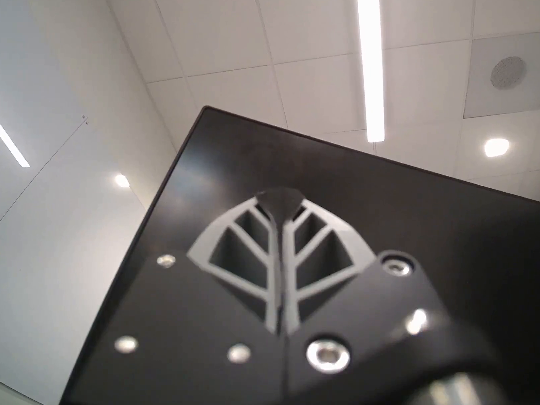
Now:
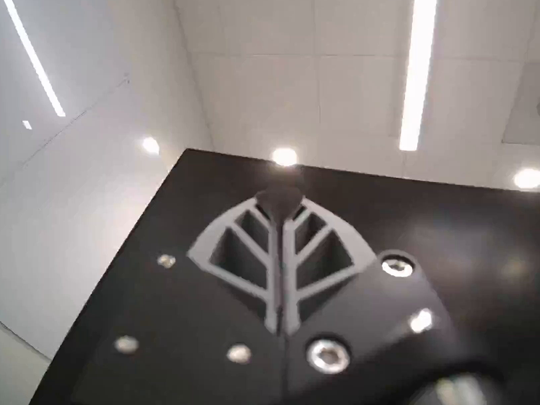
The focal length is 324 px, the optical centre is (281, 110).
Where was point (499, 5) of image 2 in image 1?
out of view
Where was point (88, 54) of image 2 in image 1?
[41, 103]
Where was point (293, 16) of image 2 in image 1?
[243, 30]
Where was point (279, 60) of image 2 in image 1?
[236, 75]
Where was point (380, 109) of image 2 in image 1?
[342, 106]
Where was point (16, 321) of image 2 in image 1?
[23, 383]
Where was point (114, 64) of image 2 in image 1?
[69, 107]
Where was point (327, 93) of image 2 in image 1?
[290, 99]
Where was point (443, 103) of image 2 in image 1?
[401, 91]
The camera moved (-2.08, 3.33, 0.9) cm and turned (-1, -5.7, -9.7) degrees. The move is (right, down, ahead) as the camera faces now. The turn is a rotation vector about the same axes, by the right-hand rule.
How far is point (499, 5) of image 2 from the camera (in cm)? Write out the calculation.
Match in image 1: out of view, so can't triangulate
Depth: about 158.0 cm
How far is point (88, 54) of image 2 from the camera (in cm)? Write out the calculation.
Match in image 1: (41, 103)
Lens distortion: too large to triangulate
Depth: about 144.4 cm
